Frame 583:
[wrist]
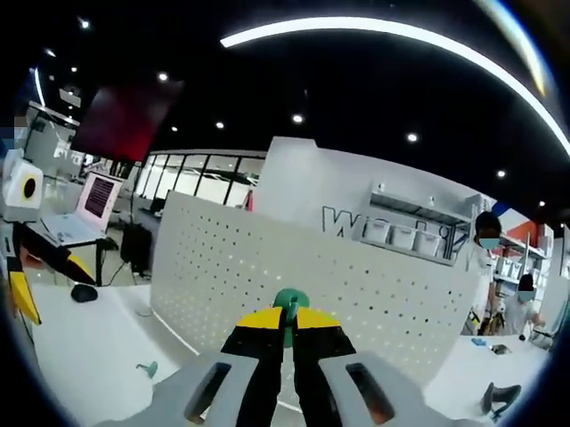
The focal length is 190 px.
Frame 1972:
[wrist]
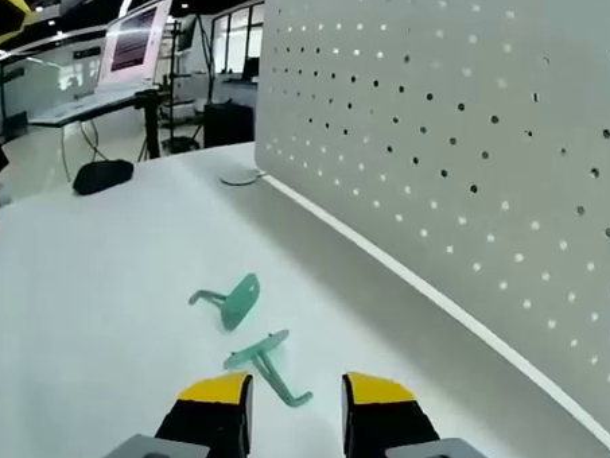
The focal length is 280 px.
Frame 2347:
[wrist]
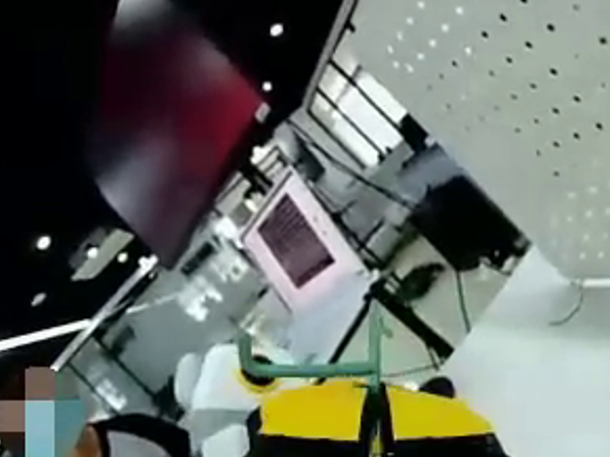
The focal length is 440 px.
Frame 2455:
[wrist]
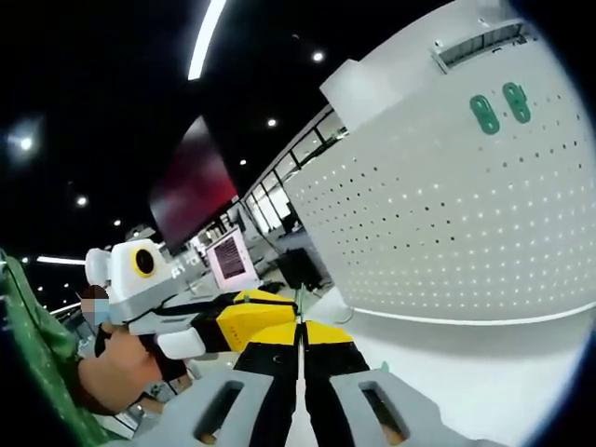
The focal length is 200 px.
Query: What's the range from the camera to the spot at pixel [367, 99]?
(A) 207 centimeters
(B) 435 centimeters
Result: A
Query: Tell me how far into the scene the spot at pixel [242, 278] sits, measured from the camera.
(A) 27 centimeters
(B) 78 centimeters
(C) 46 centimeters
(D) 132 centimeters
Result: B
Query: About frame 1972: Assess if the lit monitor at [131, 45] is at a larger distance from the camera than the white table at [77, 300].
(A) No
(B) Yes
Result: B
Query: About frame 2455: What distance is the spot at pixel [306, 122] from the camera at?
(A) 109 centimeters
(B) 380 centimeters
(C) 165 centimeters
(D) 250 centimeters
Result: B
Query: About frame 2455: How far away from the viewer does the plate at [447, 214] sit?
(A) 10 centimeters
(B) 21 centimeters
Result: B
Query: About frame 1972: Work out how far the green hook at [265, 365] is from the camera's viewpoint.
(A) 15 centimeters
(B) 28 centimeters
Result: A
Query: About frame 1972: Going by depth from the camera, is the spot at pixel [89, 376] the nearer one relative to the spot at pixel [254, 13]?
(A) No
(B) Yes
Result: B
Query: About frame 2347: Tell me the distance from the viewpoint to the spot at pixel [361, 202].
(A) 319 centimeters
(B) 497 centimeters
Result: B
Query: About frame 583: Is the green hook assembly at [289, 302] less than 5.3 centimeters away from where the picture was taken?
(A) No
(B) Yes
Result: A
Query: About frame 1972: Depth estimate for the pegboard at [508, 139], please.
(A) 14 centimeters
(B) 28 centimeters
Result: A
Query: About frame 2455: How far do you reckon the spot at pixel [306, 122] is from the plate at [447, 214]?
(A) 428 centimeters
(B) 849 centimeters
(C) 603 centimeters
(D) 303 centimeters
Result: A
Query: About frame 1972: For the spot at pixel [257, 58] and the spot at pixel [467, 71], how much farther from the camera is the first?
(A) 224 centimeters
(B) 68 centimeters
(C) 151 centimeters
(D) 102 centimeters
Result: A
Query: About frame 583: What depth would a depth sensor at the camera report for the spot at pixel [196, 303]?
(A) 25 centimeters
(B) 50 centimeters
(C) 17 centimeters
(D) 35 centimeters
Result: D
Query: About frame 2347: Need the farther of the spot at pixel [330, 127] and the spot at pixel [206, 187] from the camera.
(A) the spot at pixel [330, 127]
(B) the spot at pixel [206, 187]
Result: A
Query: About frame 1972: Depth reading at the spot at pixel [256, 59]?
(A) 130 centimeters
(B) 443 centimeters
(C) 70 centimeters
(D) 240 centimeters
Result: D
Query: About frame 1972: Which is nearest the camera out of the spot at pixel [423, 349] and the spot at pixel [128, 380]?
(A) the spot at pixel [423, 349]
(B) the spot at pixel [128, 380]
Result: B
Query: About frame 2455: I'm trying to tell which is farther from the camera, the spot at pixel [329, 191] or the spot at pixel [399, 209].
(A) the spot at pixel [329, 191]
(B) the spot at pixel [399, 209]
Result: A
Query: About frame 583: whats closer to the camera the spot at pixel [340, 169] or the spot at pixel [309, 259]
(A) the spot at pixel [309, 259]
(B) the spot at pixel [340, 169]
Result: A
